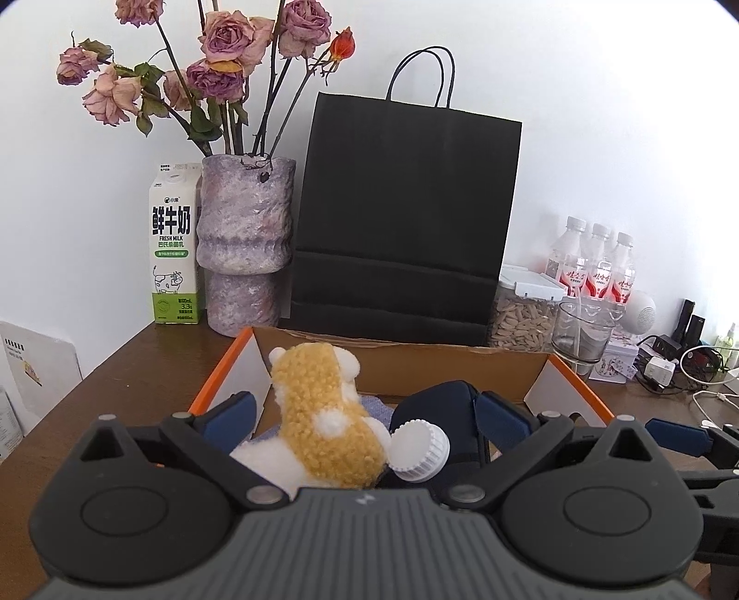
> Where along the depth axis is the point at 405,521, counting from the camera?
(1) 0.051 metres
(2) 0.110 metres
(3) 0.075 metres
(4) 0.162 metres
(1)
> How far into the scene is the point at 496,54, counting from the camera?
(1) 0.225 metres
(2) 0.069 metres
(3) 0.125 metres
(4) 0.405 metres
(4)
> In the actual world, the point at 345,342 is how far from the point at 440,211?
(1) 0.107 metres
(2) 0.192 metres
(2)
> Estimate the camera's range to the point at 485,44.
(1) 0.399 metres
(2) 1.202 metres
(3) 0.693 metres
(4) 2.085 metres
(1)
